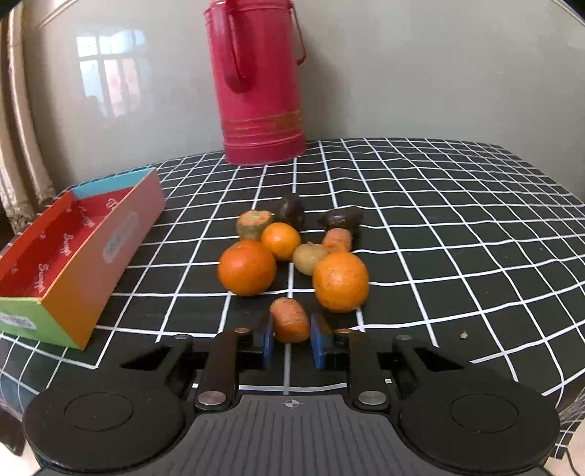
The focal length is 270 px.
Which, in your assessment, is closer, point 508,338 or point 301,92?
point 508,338

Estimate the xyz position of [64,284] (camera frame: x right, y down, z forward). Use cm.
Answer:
(-16.3, 2.2, 14.5)

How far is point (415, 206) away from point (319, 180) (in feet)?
0.43

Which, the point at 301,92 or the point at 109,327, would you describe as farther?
the point at 301,92

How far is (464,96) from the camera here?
0.45 meters

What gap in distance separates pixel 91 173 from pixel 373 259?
71.6cm

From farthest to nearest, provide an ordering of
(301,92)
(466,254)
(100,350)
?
(301,92) → (466,254) → (100,350)

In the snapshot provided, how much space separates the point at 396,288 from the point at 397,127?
0.46 meters

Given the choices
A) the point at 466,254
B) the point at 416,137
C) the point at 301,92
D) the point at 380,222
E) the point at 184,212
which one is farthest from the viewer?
the point at 416,137

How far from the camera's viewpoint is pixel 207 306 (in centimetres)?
19.0

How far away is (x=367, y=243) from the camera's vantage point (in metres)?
0.23

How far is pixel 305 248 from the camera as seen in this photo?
19.6 centimetres

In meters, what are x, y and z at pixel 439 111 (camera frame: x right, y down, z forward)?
(0.322, -0.308, 0.475)

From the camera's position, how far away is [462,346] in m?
0.14

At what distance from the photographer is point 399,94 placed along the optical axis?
1.523 feet

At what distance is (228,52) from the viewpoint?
289 mm

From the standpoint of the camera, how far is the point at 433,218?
257mm

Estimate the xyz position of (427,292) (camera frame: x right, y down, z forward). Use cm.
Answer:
(9.7, 2.8, 17.9)

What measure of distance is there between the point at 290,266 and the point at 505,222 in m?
0.25

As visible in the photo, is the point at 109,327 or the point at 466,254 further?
the point at 466,254

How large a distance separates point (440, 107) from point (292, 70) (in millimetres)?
339

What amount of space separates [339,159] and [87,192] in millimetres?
388

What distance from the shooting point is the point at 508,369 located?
116mm
